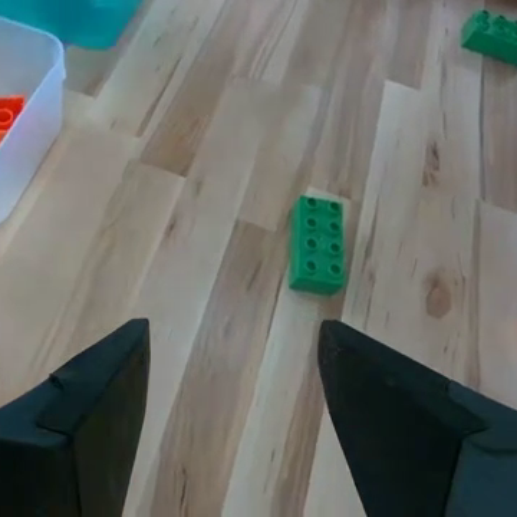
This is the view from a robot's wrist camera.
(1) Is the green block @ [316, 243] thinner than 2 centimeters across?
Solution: No
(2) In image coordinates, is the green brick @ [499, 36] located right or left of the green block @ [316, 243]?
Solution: right
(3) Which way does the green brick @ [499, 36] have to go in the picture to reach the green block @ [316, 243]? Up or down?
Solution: down
